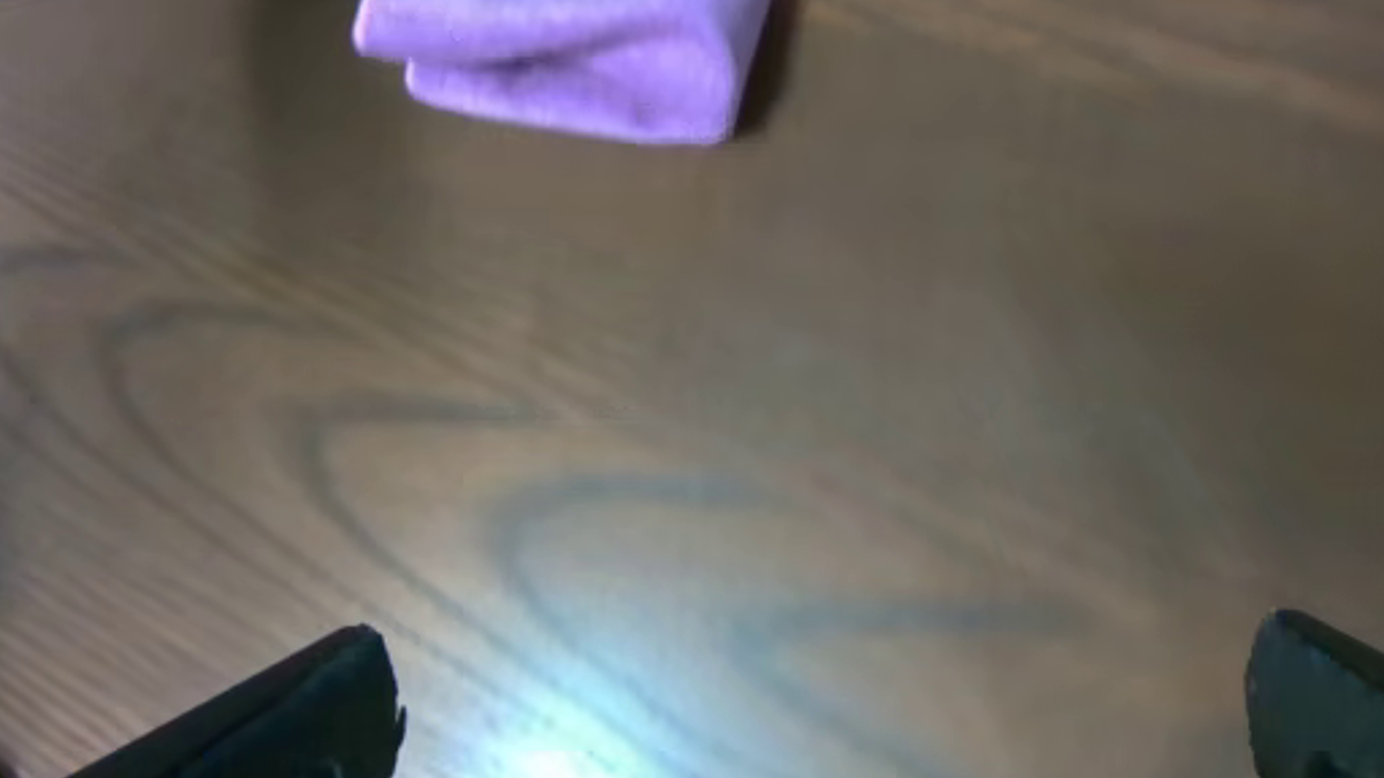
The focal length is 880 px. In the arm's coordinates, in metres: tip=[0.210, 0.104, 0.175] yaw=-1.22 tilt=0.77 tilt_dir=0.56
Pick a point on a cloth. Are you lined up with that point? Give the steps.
Cloth: at (567, 4)
Going straight down, the gripper lands at: (921, 672)
Error right in the picture ≈ -0.112 m
Error up in the picture ≈ 0.220 m
Picture right, in the arm's axes = (cos(yaw), sin(yaw)) = (cos(-1.22), sin(-1.22)) = (0.344, -0.939)
Picture up, in the arm's axes = (-sin(yaw), cos(yaw)) = (0.939, 0.344)
Move = error right × picture right + error up × picture up = -0.112 × (0.344, -0.939) + 0.220 × (0.939, 0.344) = (0.168, 0.181) m
Goal = tip + move = (0.210, 0.104) + (0.168, 0.181) = (0.378, 0.285) m
Length of the move = √(0.168² + 0.181²) = 0.247 m
Lined up (within 0.02 m)? 0.247 ≥ 0.02, so no
